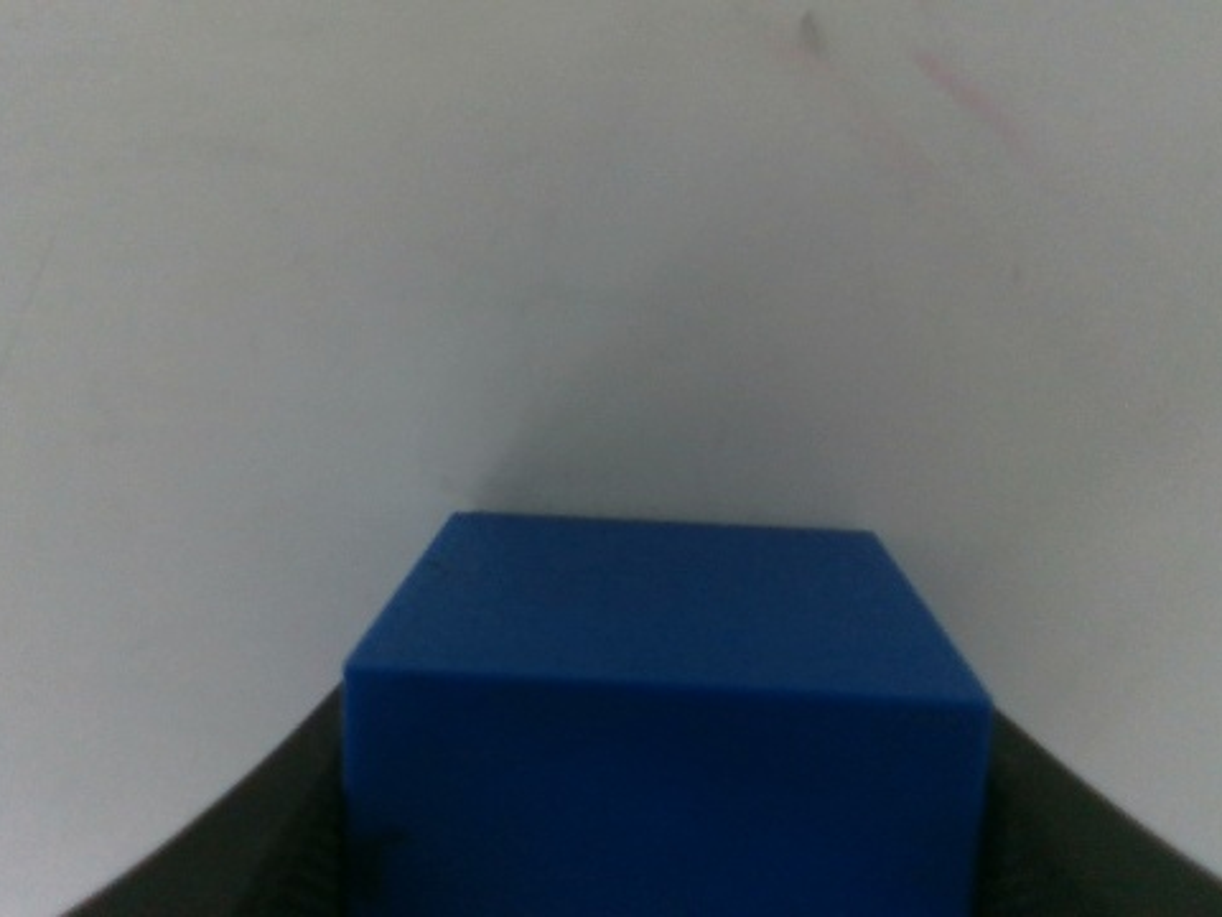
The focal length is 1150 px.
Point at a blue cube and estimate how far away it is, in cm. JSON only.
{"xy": [668, 709], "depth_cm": 9.3}
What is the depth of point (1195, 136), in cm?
13.0
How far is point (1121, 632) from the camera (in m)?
0.14
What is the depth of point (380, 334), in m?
0.14
